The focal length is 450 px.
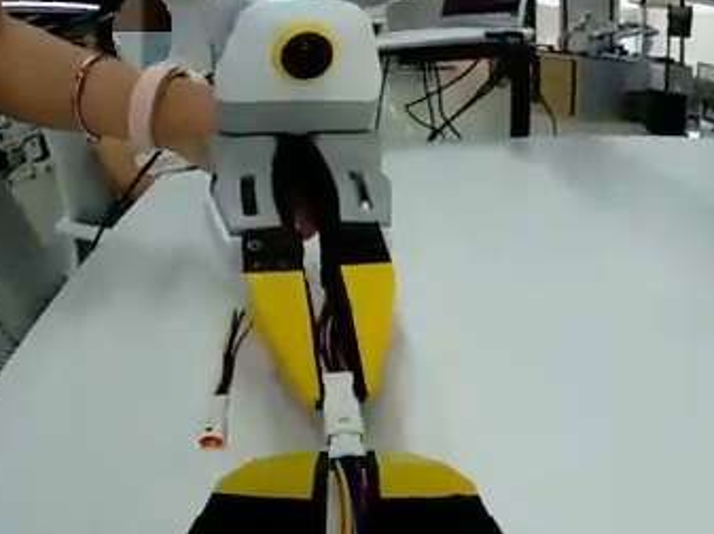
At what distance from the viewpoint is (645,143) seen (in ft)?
1.88

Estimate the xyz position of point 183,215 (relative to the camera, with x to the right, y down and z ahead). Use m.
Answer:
(-0.168, -0.050, 0.409)

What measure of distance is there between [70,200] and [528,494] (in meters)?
1.14

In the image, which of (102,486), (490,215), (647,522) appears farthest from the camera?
(490,215)

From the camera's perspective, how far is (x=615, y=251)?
0.949 feet

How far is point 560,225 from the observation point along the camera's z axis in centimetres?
33.1

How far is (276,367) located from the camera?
0.698ft

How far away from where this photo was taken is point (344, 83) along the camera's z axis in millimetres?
186

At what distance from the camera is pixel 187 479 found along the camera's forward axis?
0.501 feet

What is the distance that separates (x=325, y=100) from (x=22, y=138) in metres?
5.32

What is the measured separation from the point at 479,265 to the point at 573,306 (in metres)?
0.07

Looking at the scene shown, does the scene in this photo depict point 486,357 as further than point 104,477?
Yes

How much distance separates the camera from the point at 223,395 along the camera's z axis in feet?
0.64

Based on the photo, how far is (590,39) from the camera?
4.41 m

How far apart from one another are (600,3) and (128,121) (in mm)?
6942

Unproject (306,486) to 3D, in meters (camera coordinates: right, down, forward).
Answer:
(-0.011, 0.052, 0.096)

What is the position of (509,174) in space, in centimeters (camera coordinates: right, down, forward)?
(16.2, -9.7, 44.7)

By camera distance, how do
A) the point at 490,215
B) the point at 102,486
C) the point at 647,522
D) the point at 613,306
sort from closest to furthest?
the point at 647,522 < the point at 102,486 < the point at 613,306 < the point at 490,215

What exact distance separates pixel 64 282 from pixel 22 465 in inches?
8.01

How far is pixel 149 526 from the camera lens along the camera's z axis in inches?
5.17

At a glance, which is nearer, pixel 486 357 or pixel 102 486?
pixel 102 486

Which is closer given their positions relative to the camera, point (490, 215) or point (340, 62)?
point (340, 62)

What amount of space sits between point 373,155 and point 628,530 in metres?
0.19
